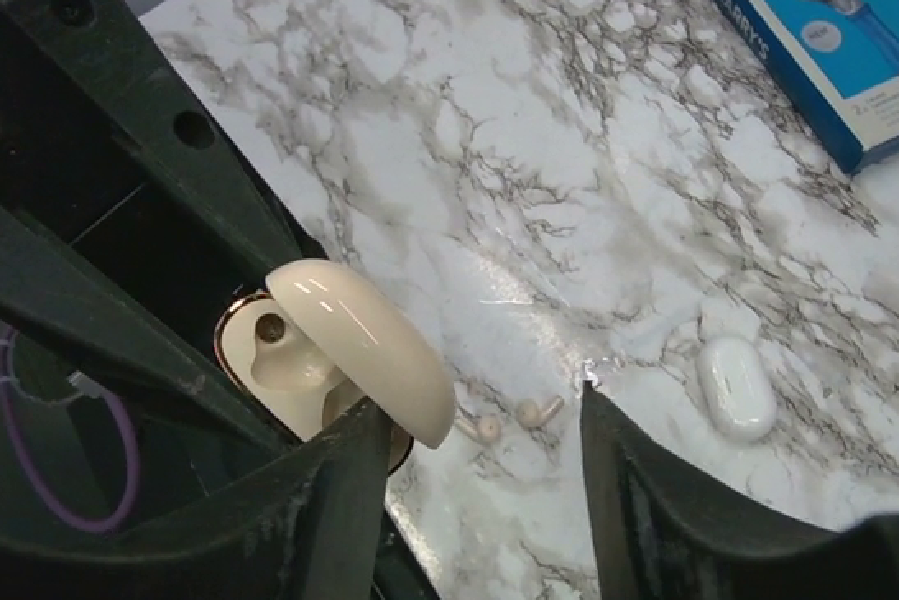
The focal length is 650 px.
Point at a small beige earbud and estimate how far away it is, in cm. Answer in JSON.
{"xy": [530, 415], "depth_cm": 42.0}
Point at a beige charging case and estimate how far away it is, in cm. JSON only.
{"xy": [273, 332], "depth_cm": 15.0}
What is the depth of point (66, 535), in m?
0.438
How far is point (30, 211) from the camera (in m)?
0.143
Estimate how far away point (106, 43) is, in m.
0.143
